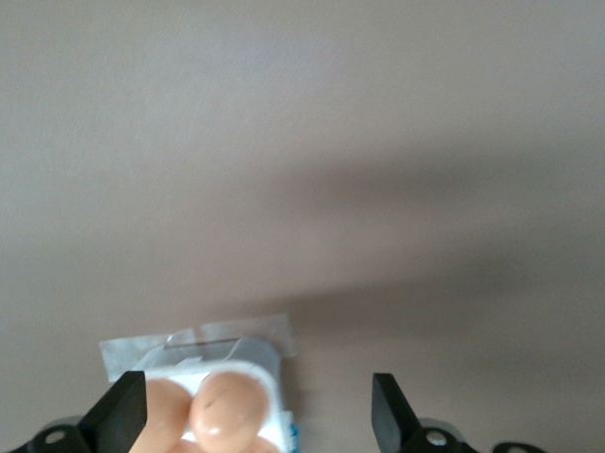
fingertip-to-eggs at pixel column 229, row 406 displacement: Left by 0.8in, down by 1.4in, forward by 1.6in
